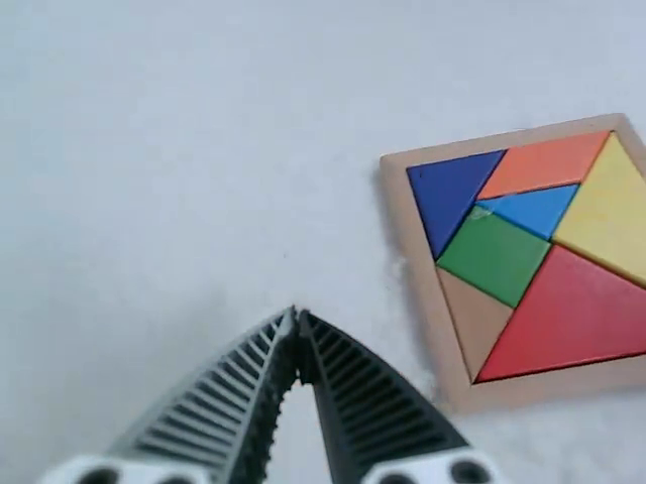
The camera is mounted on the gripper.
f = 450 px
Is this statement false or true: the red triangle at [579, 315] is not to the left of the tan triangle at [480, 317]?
true
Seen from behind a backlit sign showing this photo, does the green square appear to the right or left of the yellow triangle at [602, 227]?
right
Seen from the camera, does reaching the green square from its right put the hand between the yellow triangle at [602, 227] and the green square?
yes
